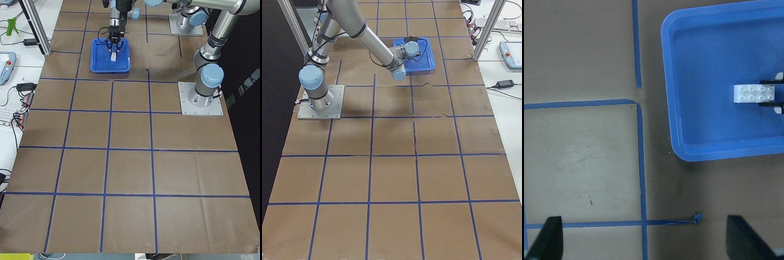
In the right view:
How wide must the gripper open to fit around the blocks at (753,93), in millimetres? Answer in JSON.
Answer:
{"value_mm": 33}
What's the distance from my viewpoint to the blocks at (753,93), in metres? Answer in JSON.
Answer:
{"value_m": 0.48}
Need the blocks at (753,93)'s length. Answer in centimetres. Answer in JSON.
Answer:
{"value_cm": 7}
